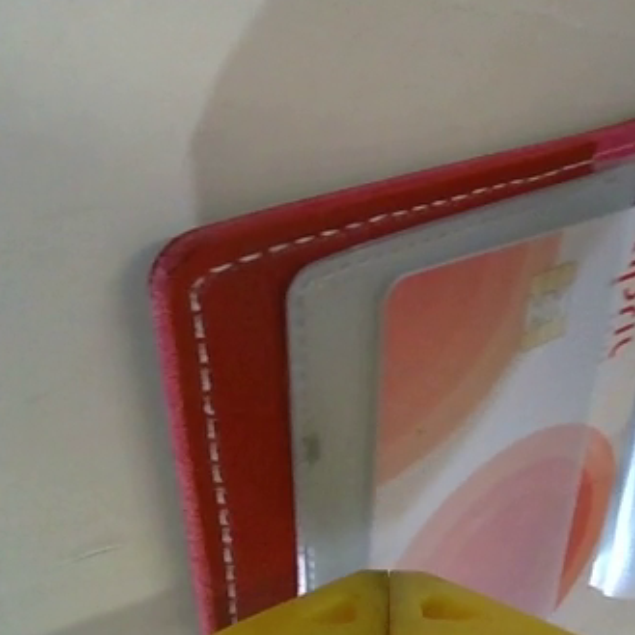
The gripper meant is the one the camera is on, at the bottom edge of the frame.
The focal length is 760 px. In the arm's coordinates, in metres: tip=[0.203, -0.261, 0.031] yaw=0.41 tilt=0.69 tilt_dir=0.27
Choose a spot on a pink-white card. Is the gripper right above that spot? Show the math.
Pink-white card: pixel (502, 417)
Where the gripper would land: (352, 574)
Error right in the image ≈ 0.027 m
Error up in the image ≈ 0.014 m
Image right, in the arm's axes = (cos(yaw), sin(yaw)) = (cos(0.41), sin(0.41)) = (0.917, 0.399)
Image up, in the arm's axes = (-sin(yaw), cos(yaw)) = (-0.399, 0.917)
Move = error right · image right + error up · image up = 0.027 · (0.917, 0.399) + 0.014 · (-0.399, 0.917) = (0.019, 0.024) m
Target = tip + move = (0.203, -0.261) + (0.019, 0.024) = (0.222, -0.237) m
Length of the move = √(0.019² + 0.024²) = 0.031 m
Lined up (within 0.02 m)? 0.031 ≥ 0.02, so no
